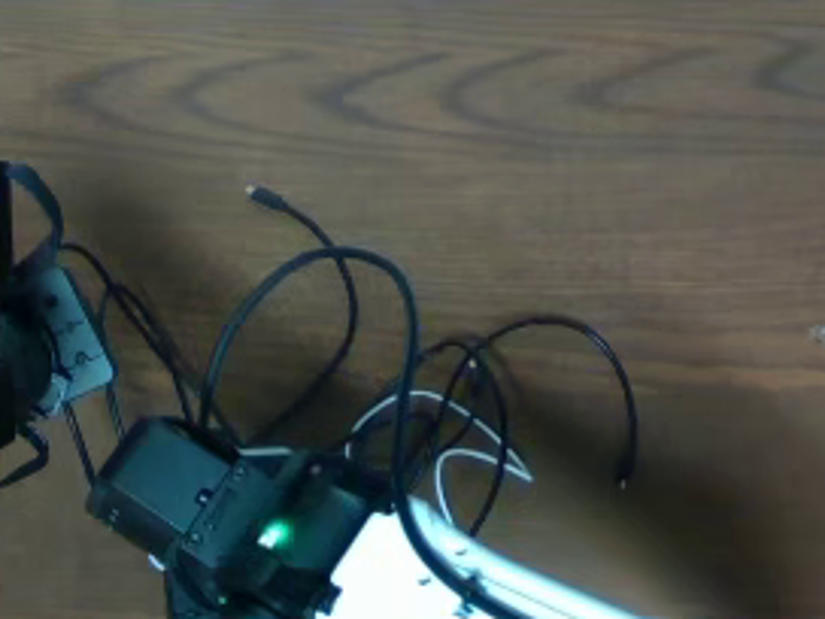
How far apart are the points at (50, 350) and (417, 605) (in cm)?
26.4
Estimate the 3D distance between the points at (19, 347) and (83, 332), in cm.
5.8
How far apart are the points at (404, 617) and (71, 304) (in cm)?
27.0
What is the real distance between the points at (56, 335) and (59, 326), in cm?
0.5
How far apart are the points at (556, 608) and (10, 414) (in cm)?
24.2
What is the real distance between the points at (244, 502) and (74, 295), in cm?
15.3
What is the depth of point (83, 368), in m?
0.700
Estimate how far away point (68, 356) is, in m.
0.699
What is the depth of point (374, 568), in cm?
54.1
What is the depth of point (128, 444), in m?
0.622
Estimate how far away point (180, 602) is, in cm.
73.0
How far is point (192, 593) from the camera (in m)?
0.733
